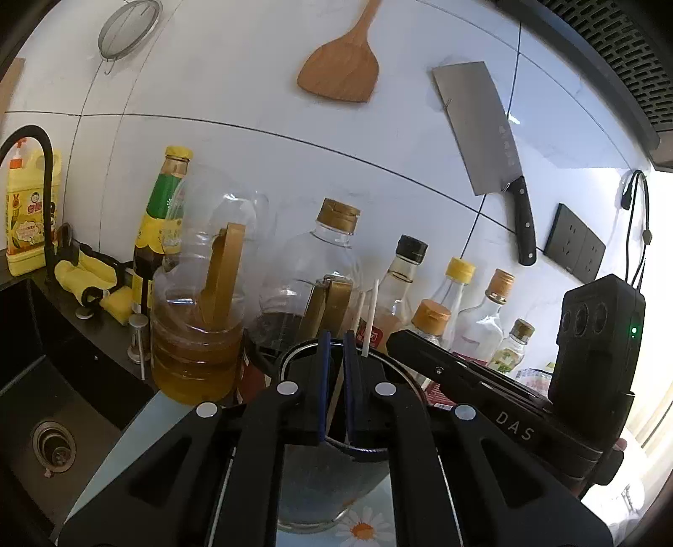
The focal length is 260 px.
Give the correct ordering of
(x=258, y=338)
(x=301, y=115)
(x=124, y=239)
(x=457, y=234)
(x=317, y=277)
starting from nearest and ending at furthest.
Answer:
(x=317, y=277) → (x=258, y=338) → (x=301, y=115) → (x=457, y=234) → (x=124, y=239)

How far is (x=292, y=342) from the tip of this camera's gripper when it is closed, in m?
0.126

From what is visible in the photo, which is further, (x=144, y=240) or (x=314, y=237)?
(x=144, y=240)

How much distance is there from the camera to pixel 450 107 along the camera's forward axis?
0.255 metres

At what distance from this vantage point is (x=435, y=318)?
0.738 feet

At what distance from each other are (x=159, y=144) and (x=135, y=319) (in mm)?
258

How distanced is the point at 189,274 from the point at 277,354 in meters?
0.125

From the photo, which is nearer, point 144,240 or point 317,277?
point 317,277

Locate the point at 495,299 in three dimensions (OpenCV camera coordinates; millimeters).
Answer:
(199, 33, 279)

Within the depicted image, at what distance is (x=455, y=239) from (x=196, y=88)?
1.393 ft

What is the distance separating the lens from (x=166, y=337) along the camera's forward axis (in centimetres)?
21.2

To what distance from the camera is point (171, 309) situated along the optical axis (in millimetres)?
209

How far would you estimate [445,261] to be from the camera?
1.048 ft

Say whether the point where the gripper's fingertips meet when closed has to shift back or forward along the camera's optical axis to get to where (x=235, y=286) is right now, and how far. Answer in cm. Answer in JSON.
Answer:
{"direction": "forward", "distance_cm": 10.3}

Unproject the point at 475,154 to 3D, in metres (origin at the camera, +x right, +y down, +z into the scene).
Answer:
(0.178, -0.152, 0.271)

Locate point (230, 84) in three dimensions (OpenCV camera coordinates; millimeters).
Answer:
(-144, -258, 264)

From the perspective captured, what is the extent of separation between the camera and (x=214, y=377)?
0.820 ft

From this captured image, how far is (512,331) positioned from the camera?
30.4 centimetres

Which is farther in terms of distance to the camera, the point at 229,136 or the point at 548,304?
the point at 548,304

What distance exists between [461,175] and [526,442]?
11.96 inches

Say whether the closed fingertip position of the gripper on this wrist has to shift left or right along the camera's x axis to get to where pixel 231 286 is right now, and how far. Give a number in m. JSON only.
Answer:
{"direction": "left", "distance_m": 0.092}

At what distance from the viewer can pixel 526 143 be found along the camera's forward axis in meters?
0.260

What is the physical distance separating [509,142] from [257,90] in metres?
0.336

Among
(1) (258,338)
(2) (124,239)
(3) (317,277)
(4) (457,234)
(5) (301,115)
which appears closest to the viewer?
(3) (317,277)

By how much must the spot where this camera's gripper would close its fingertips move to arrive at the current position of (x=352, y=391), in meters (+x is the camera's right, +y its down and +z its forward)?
(0.006, 0.002, -0.055)

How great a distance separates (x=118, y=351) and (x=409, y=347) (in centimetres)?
35.9

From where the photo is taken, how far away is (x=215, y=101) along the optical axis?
0.271 meters
